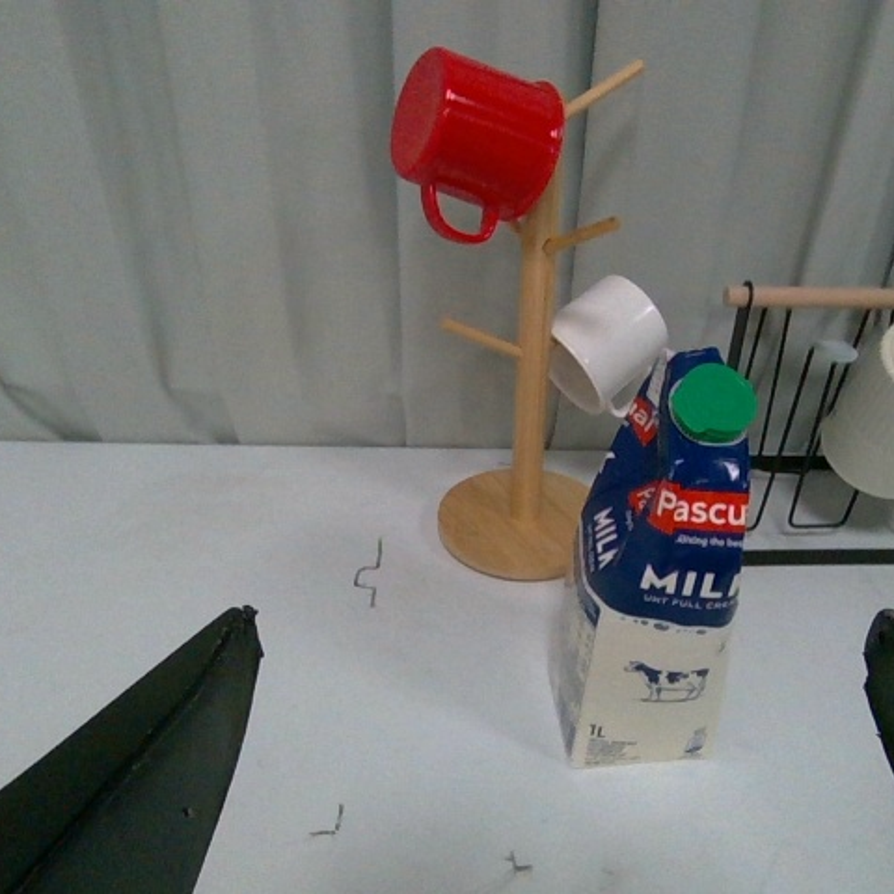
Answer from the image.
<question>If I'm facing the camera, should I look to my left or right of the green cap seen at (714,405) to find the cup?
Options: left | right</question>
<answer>right</answer>
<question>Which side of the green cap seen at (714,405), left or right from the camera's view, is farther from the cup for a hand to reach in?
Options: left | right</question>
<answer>right</answer>
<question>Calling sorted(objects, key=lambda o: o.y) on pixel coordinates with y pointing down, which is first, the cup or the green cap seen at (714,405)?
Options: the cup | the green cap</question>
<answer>the cup</answer>
